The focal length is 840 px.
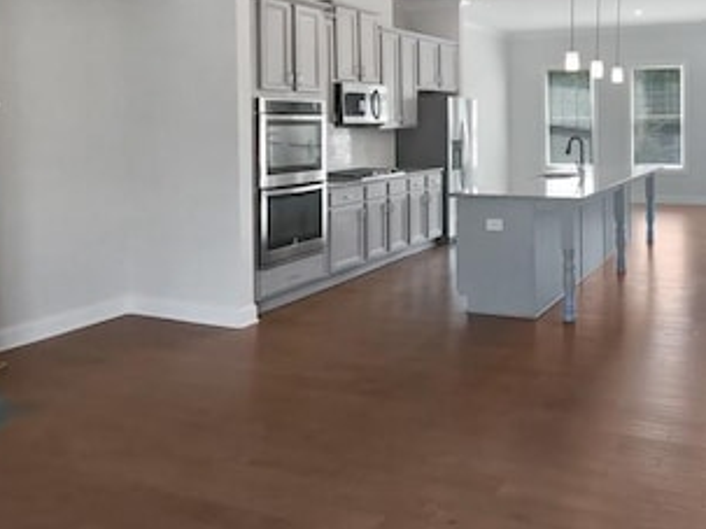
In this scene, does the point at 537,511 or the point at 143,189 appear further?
the point at 143,189

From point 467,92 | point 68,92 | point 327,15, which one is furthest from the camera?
point 467,92

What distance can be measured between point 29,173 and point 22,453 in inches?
89.6

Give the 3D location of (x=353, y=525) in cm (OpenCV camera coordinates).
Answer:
(0, 87, 290)

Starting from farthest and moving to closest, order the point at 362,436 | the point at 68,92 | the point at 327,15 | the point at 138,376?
the point at 327,15
the point at 68,92
the point at 138,376
the point at 362,436

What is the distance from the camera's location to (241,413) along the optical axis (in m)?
4.04

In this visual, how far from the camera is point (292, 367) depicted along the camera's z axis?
15.7 feet

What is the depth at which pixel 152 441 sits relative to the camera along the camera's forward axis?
3.72 metres

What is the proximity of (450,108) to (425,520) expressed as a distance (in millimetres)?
6496

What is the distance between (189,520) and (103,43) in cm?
380

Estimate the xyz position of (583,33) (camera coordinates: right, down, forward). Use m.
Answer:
(3.52, -3.53, 12.54)

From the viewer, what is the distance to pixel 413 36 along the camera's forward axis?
861 cm

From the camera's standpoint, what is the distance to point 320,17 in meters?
6.76

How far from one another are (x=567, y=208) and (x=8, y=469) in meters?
3.81

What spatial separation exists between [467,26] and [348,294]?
6.49m

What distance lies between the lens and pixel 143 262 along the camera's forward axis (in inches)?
238

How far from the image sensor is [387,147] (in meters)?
8.98

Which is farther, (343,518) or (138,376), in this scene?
(138,376)

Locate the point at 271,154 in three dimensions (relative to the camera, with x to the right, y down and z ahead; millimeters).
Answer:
(-581, -792, 6023)

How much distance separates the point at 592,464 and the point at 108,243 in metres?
3.81

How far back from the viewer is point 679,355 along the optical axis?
15.7ft

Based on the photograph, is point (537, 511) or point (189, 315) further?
point (189, 315)

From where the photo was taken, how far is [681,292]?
647cm
